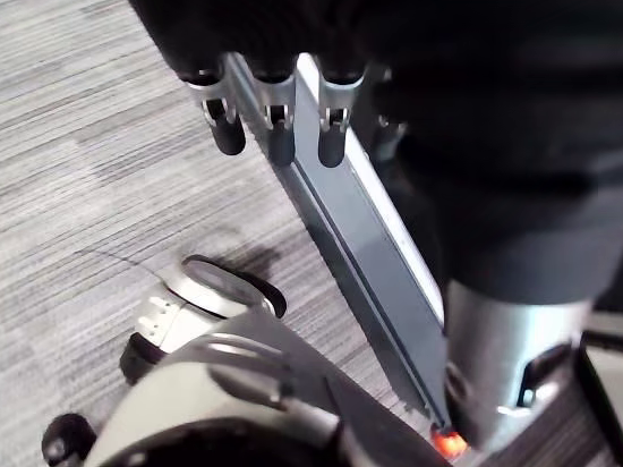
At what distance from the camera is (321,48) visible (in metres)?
0.082

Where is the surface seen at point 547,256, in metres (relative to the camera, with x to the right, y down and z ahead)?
(0.044, 0.004, 0.064)

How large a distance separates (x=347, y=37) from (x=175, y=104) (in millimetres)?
579

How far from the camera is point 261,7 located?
0.236ft

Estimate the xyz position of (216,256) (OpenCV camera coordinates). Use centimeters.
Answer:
(-15.1, 3.7, 55.2)

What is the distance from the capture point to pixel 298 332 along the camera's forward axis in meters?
0.567

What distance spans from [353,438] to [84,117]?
1.986 ft

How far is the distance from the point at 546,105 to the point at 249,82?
0.483 meters

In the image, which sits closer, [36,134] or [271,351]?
[271,351]

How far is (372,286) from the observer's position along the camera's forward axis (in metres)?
0.459

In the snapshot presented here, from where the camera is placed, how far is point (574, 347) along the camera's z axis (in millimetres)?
82

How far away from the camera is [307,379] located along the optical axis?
133mm

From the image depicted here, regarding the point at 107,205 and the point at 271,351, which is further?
the point at 107,205

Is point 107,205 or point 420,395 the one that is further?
point 107,205

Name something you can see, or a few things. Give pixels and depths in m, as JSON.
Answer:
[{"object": "grey floor", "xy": [58, 187], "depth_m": 0.512}]

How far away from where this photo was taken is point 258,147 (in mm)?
595

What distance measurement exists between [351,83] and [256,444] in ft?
0.430

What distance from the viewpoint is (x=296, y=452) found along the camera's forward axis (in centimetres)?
10.4
